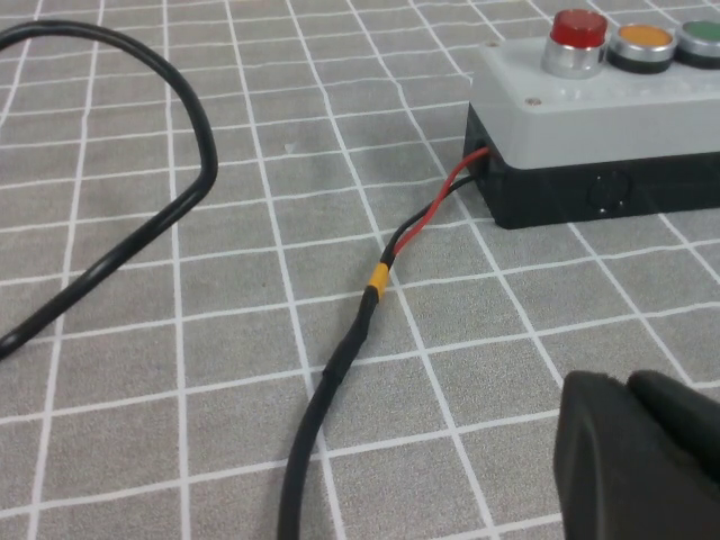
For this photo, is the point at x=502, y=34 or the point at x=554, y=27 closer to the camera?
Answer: the point at x=554, y=27
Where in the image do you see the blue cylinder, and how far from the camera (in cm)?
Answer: No blue cylinder in view, so I can't say.
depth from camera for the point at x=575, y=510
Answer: 10.6 cm
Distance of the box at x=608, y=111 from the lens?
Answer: 30.2 cm
